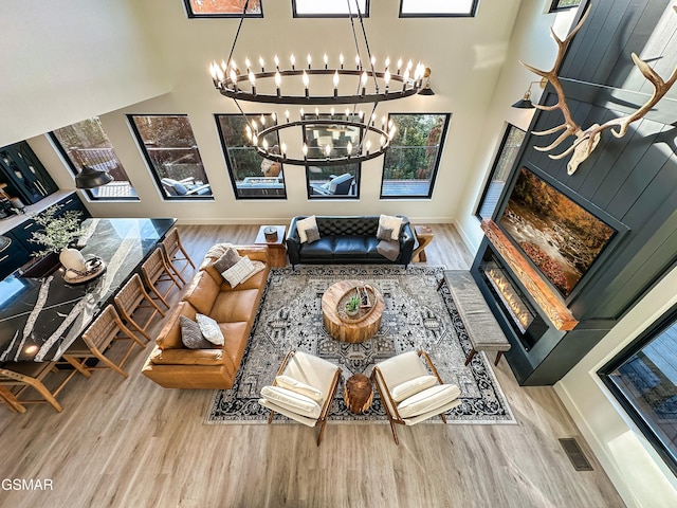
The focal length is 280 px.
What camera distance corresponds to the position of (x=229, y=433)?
3086 mm

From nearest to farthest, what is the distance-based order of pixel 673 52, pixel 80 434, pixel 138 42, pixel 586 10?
pixel 673 52 → pixel 586 10 → pixel 80 434 → pixel 138 42

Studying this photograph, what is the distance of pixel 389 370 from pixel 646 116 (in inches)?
121

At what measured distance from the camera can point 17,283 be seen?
3.71 meters

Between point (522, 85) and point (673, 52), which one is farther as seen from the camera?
point (522, 85)

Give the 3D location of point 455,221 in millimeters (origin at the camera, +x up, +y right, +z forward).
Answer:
(748, 2710, 6398)

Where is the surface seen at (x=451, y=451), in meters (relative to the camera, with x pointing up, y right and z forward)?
(-2.11, 1.20, 2.95)

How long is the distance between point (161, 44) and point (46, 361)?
4.78 meters

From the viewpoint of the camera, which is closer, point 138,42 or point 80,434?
point 80,434

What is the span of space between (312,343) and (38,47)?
175 inches

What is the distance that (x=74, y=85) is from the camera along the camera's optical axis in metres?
3.18

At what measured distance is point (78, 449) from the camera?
9.69 ft

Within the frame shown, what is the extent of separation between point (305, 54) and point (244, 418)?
5.34 m

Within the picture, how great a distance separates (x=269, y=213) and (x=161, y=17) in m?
3.61

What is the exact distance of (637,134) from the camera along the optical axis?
214cm

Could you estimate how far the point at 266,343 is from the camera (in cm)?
394

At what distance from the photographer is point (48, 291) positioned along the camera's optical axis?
3.59m

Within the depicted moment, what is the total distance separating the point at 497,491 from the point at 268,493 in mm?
2232

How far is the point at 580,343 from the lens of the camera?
2.93 metres

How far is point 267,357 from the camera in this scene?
3770mm

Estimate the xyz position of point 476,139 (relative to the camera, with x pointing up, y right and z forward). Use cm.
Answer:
(224, 269, 538)

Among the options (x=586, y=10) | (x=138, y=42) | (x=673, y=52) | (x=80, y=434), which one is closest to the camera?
(x=673, y=52)

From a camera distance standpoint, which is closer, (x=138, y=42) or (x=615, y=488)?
(x=615, y=488)
